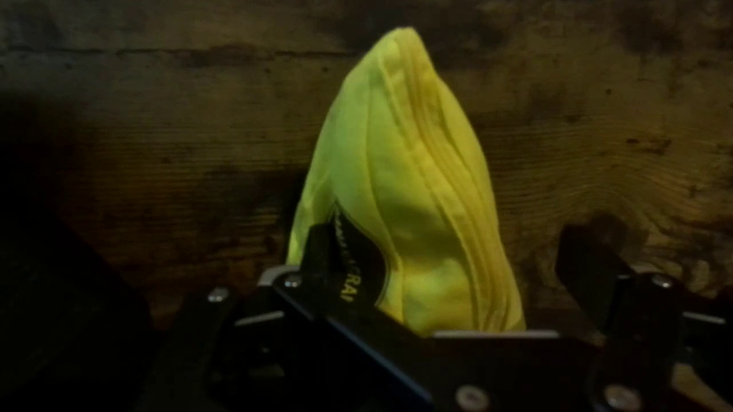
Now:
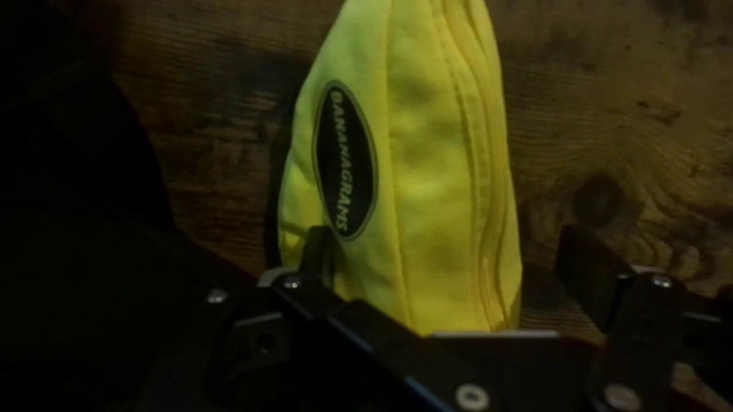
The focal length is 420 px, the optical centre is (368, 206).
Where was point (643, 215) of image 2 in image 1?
[649, 242]
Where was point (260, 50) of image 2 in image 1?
[254, 171]
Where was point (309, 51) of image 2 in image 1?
[300, 163]
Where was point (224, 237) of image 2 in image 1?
hidden
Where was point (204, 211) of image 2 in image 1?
hidden
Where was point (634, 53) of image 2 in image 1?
[616, 95]
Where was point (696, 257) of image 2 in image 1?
[706, 268]
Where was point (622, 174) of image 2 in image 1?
[622, 209]
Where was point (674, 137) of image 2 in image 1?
[668, 165]
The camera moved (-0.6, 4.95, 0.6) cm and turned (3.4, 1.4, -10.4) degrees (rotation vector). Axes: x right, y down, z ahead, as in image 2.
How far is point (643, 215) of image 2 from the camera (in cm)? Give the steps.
Match in image 1: (649, 242)
Lens distortion: small
Corrected for the turn = (649, 242) rotated by (-3.4, -1.4, 10.4) degrees = (624, 315)
Disparity in y = 315 − 215 = 100 px
Pixels from centre = 315 − 206 = 109 px
Depth = (focal length × move down − pixels from centre × move ahead) ÷ disparity = (420 × 4.95 − 109 × 0.6) ÷ 100 = (2079 − 65.4) ÷ 100 = 2013.6 ÷ 100 = 20.1 cm
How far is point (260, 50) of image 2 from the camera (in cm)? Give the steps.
Match in image 1: (254, 171)
Lens distortion: small
Corrected for the turn = (254, 171) rotated by (-3.4, -1.4, 10.4) degrees = (249, 175)
Disparity in y = 175 − 50 = 125 px
Pixels from centre = 175 − 206 = -31 px
Depth = (focal length × move down − pixels from centre × move ahead) ÷ disparity = (420 × 4.95 − (-31) × 0.6) ÷ 125 = (2079 − (-18.6)) ÷ 125 = 2097.6 ÷ 125 = 16.8 cm
